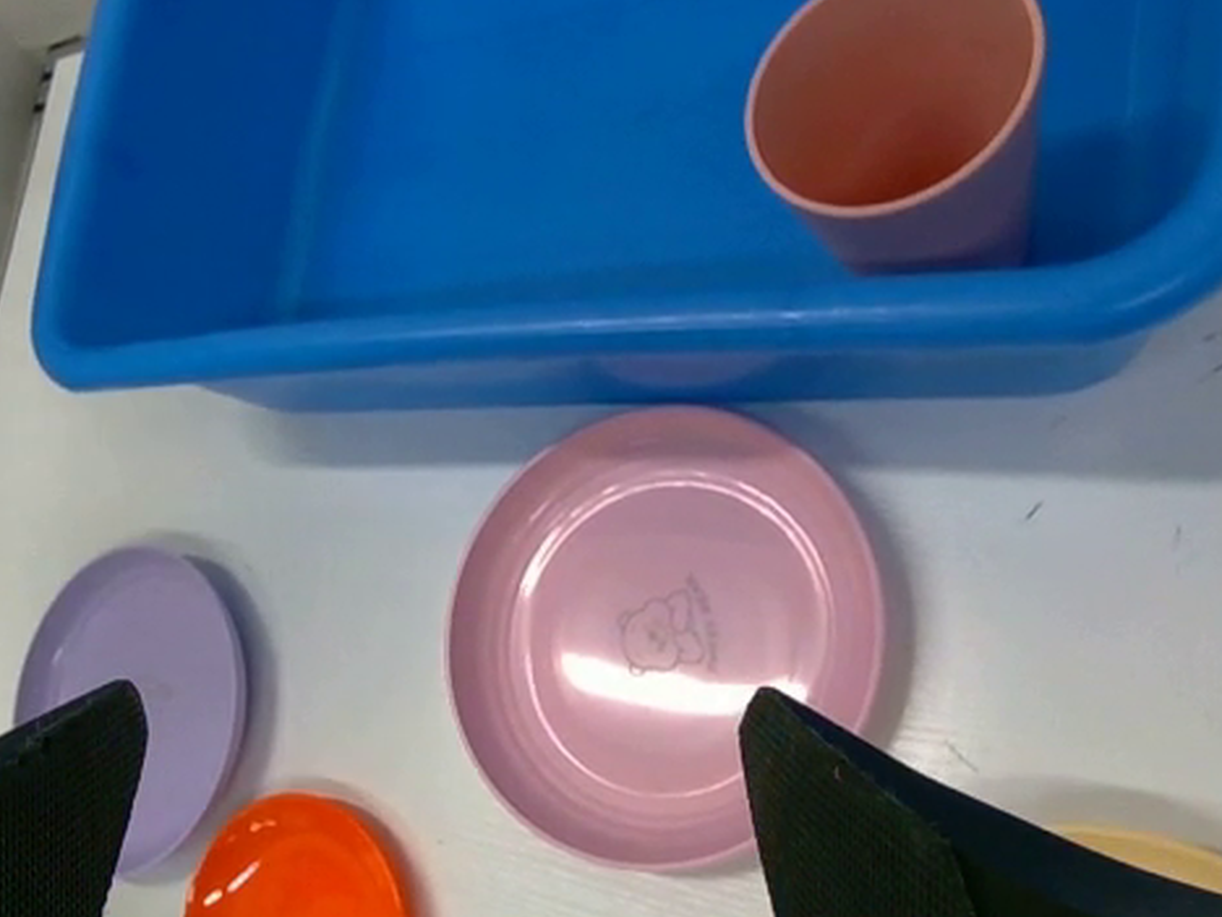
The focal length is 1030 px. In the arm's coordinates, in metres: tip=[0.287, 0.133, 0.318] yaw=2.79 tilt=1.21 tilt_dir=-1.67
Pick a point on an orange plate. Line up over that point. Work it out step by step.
Orange plate: at (296, 913)
Going straight down, the gripper lands at: (897, 792)
Gap right in the image ≈ -0.298 m
Gap up in the image ≈ -0.056 m
Image right, in the arm's axes = (cos(yaw), sin(yaw)) = (cos(2.79), sin(2.79)) = (-0.939, 0.344)
Image up, in the arm's axes = (-sin(yaw), cos(yaw)) = (-0.344, -0.939)
Move = gap right * image right + gap up * image up = -0.298 * (-0.939, 0.344) + (-0.056) * (-0.344, -0.939) = (0.299, -0.050) m
New position = tip + move = (0.287, 0.133) + (0.299, -0.050) = (0.586, 0.083) m
Distance to move = sqrt(0.299^2 + (-0.050)^2) = 0.303 m
Already lined up (within 0.02 m)? 0.303 >= 0.02, so no
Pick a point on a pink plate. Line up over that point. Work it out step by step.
Pink plate: at (674, 565)
Going straight down, the gripper lands at: (897, 792)
Gap right in the image ≈ -0.085 m
Gap up in the image ≈ 0.100 m
Image right, in the arm's axes = (cos(yaw), sin(yaw)) = (cos(2.79), sin(2.79)) = (-0.939, 0.344)
Image up, in the arm's axes = (-sin(yaw), cos(yaw)) = (-0.344, -0.939)
Move = gap right * image right + gap up * image up = -0.085 * (-0.939, 0.344) + 0.100 * (-0.344, -0.939) = (0.045, -0.123) m
New position = tip + move = (0.287, 0.133) + (0.045, -0.123) = (0.332, 0.010) m
Distance to move = sqrt(0.045^2 + (-0.123)^2) = 0.131 m
Already lined up (within 0.02 m)? 0.131 >= 0.02, so no
